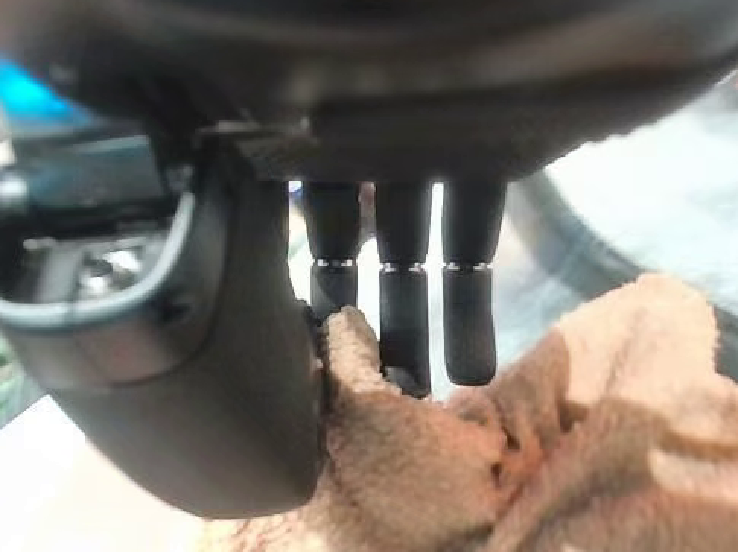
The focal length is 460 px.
Estimate depth: point (95, 539). Roughly is fine.
0.21 m
Let me know the depth of point (571, 405). Roughly is fine.
0.10 m
By how much does the camera's distance to point (513, 534) exceed its distance to point (718, 55)? Roughly is fine.
0.04 m
0.071 m — is point (613, 460) closer than that to the camera? Reply YES or NO.
NO
What is the distance between point (714, 493) and point (718, 55), measured point to point? Roughly is fine.
0.08 m
Camera distance of point (714, 493)? Roughly is fine.
0.09 m
Checking: how far is point (311, 406) from my camera right now? Roughly is fine.
0.09 m
